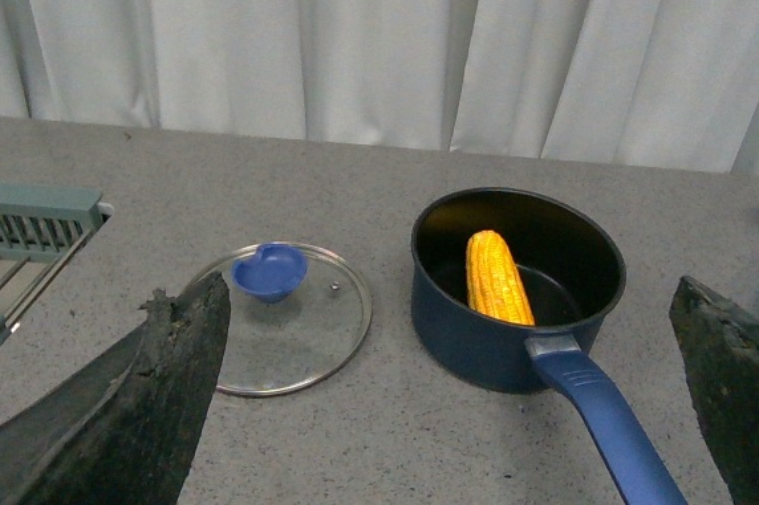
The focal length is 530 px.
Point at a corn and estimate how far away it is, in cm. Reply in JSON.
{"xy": [496, 292], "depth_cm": 40.4}
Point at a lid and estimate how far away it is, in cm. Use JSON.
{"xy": [289, 342], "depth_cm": 43.7}
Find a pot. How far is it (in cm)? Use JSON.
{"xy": [571, 265], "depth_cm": 48.2}
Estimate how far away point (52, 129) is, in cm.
71.9
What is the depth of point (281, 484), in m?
0.341
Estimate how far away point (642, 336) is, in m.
0.470
